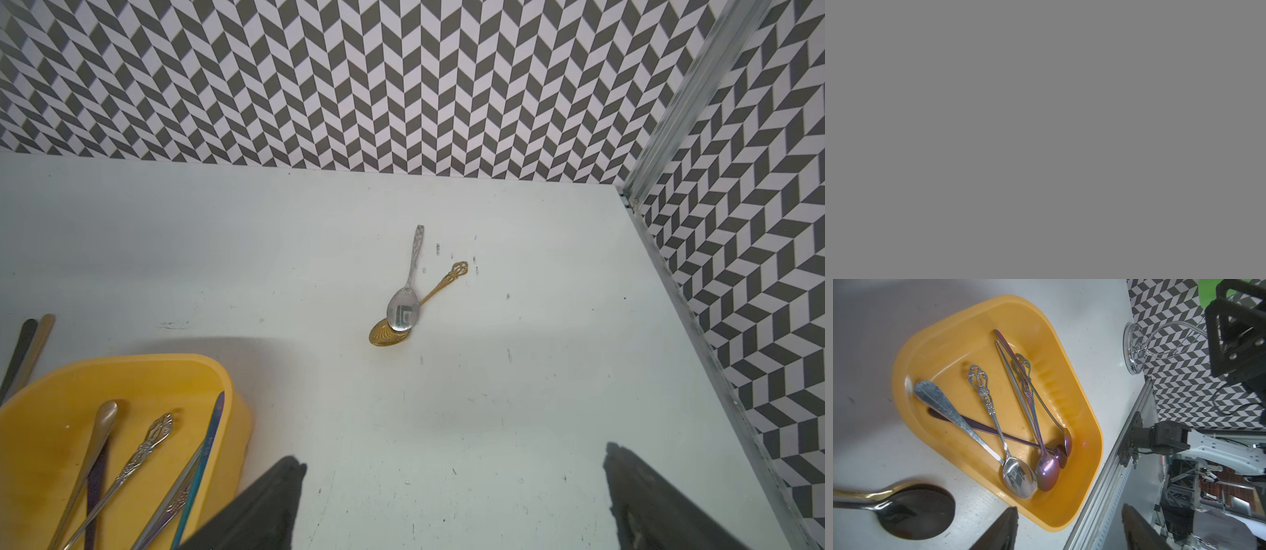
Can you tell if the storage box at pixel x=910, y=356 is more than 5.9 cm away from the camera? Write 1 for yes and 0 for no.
1
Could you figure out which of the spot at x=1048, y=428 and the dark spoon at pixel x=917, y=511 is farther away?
spot at x=1048, y=428
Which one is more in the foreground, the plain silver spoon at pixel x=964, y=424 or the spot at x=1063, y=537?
plain silver spoon at pixel x=964, y=424
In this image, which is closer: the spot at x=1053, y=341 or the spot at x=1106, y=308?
spot at x=1053, y=341
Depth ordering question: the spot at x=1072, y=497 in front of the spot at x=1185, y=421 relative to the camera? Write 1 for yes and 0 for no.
1
